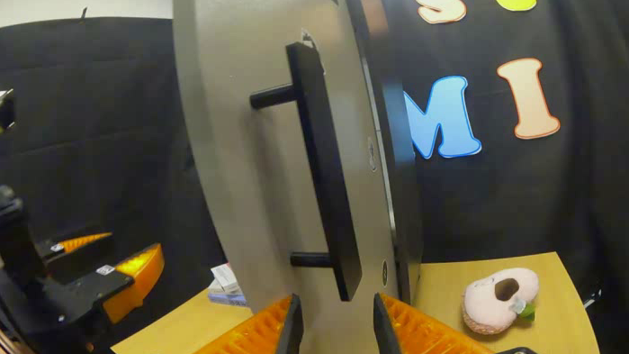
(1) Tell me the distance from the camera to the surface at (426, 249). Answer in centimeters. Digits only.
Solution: 90.0
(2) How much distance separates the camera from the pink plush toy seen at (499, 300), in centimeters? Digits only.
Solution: 44.6
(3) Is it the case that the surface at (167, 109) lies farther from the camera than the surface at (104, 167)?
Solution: yep
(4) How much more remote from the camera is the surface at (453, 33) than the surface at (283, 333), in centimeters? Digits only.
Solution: 69.9
